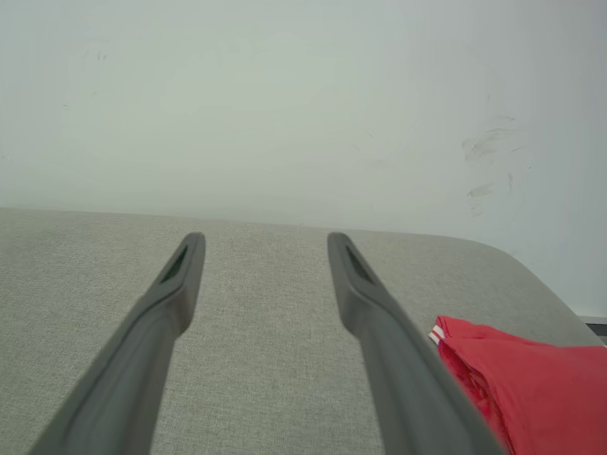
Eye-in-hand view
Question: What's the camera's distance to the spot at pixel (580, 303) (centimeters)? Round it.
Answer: approx. 80 centimeters

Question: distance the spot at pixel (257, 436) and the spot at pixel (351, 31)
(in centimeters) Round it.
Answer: approx. 59 centimeters

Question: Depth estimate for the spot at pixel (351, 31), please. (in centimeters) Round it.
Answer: approx. 54 centimeters

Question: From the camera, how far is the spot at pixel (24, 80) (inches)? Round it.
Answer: approx. 22 inches

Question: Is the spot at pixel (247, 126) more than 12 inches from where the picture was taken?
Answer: yes

